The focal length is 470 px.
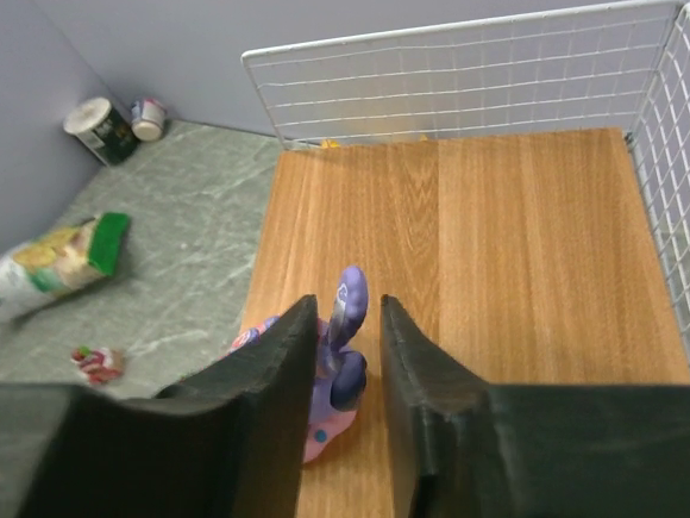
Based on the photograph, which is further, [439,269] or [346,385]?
[439,269]

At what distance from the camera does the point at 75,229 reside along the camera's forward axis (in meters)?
0.807

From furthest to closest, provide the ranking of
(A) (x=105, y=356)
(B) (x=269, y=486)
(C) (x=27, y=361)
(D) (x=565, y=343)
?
(C) (x=27, y=361), (A) (x=105, y=356), (D) (x=565, y=343), (B) (x=269, y=486)

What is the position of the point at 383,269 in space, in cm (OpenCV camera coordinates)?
(1.9, 0.5, 22.6)

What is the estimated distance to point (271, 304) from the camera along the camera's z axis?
23.1 centimetres

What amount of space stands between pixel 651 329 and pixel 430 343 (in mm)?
135

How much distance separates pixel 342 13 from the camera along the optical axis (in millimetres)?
611

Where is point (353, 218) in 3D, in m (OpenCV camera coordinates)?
(0.005, -0.021, 0.245)

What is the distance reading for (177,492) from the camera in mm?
51

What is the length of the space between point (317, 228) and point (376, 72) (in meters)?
0.502

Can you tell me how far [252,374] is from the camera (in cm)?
8.5

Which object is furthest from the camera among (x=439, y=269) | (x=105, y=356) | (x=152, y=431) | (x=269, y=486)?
(x=105, y=356)

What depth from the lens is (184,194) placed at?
905mm

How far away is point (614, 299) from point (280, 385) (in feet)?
0.540

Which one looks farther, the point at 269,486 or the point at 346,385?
the point at 346,385

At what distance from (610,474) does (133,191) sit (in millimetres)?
1030

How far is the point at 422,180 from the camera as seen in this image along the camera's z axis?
248 millimetres

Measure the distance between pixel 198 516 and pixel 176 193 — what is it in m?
0.923

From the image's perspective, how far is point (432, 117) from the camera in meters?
0.705

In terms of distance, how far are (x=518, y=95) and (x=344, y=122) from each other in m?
0.303

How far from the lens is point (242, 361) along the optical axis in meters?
0.092

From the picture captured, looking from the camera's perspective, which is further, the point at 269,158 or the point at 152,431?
the point at 269,158

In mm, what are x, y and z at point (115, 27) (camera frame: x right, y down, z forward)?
(-411, -415, 839)
